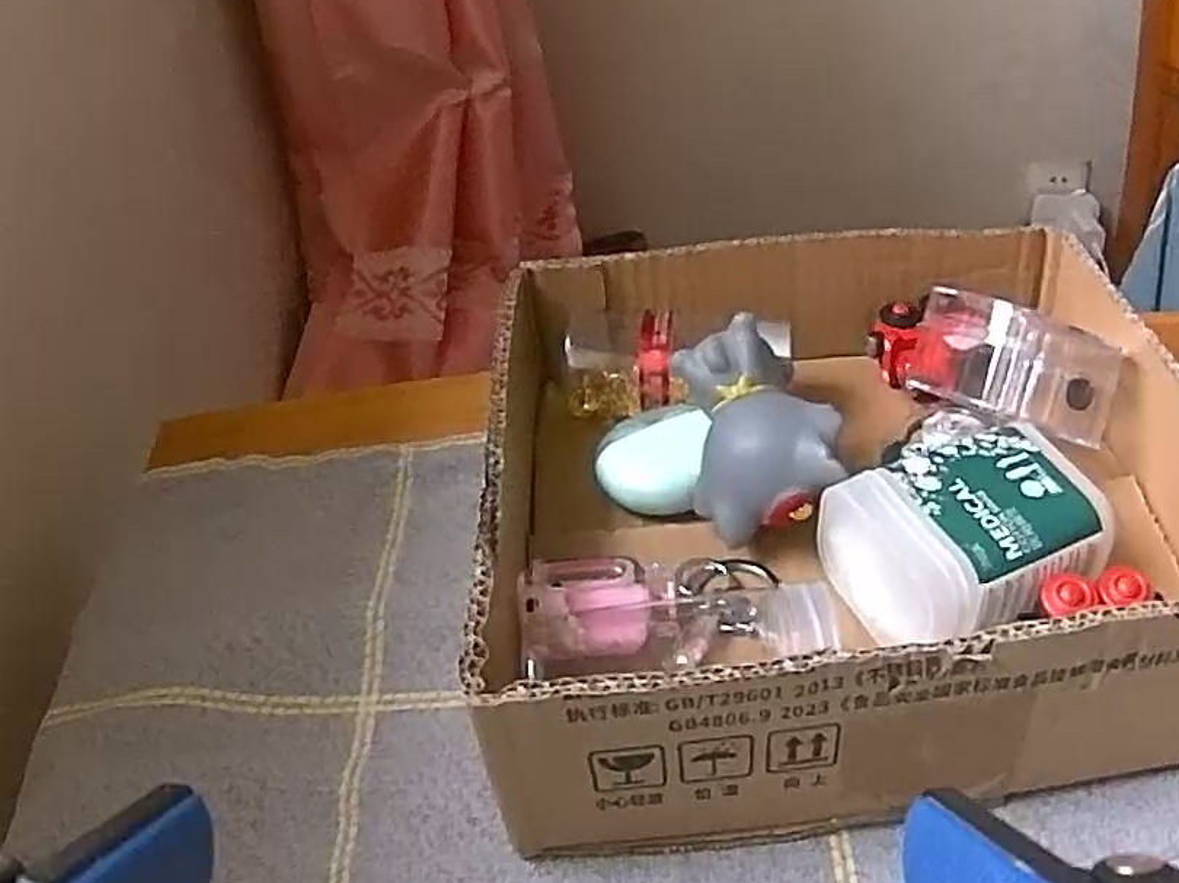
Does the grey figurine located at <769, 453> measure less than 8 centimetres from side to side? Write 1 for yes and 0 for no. 1
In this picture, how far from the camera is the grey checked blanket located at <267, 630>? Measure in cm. 40.6 centimetres
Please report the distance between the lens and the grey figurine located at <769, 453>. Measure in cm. 36.1 centimetres
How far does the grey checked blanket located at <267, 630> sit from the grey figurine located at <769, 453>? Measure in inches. 7.8 inches
